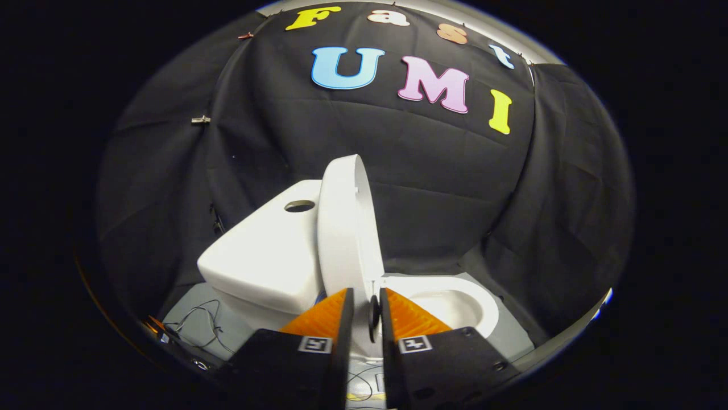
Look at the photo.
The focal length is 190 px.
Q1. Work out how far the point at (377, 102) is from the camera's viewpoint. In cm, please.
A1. 66.7 centimetres.

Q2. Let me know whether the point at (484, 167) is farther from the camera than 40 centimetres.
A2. Yes.

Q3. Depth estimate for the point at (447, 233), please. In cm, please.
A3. 104.3 centimetres.

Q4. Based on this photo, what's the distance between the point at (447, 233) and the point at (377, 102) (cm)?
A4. 89.3 centimetres.

